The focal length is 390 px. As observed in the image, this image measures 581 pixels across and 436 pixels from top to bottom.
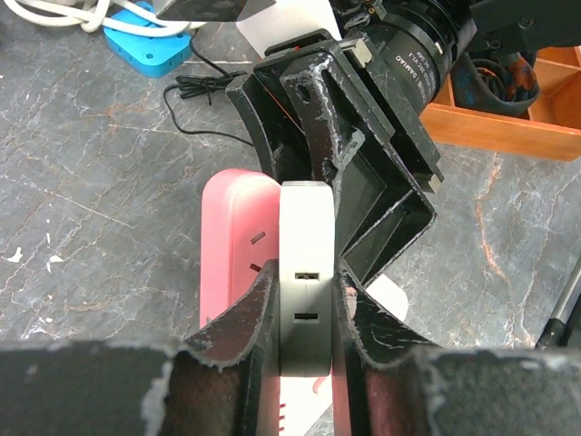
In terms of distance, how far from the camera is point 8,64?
13.19 inches

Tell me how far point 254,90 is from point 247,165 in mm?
153

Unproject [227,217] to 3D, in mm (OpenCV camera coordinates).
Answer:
(-25, 0, 161)

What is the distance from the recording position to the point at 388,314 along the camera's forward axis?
0.088 m

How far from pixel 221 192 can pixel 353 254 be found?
0.223 feet

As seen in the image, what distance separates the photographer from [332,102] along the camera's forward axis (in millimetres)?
154

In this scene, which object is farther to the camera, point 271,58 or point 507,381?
point 271,58

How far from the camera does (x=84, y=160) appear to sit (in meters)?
0.317

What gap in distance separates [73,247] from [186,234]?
7.9cm

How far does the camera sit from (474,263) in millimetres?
347

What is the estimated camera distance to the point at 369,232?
0.599 feet

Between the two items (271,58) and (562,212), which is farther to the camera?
(562,212)

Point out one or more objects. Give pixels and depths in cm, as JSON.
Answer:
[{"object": "pink socket", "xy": [231, 245], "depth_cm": 16.2}, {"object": "white plug", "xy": [307, 236], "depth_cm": 12.0}]

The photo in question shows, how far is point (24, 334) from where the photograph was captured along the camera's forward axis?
26.6cm

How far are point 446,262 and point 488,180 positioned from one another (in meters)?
0.108

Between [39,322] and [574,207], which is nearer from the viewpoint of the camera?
[39,322]

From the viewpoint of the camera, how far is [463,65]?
1.127 feet

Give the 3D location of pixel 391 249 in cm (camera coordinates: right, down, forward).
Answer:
(5.0, 1.5, 19.1)
